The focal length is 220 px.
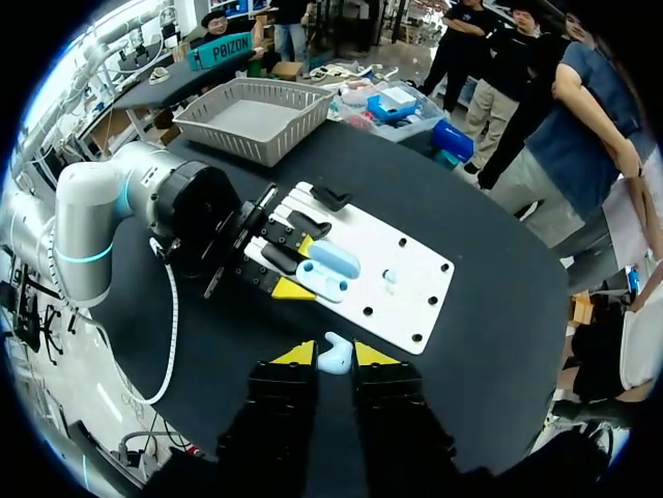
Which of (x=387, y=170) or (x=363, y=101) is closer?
(x=387, y=170)

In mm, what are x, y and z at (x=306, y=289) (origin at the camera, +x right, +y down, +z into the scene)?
(-26, 25, 186)

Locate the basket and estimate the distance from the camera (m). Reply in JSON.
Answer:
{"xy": [211, 133], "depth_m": 0.345}

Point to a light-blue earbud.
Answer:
[334, 356]

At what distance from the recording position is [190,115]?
381mm

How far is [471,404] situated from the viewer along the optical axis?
0.249 meters

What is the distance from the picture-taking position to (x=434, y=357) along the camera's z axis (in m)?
0.278

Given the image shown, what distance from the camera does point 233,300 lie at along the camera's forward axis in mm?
287

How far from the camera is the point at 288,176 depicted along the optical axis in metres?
0.376

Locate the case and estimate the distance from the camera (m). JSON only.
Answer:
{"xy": [326, 267], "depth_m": 0.186}

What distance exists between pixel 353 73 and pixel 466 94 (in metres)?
2.138

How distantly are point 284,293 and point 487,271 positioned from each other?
1.183 feet

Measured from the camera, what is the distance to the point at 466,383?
262mm

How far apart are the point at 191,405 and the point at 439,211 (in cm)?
54.2

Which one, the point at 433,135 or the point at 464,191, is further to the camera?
the point at 433,135

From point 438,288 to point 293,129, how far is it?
0.383 meters

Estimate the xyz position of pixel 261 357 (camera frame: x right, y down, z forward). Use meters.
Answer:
(-0.101, 0.131, 0.263)

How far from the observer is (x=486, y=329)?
0.296 metres

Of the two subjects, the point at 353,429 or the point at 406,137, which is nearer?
the point at 353,429

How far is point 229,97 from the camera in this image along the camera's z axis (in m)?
0.452

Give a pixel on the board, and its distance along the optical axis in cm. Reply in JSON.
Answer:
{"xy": [414, 295], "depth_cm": 30.2}
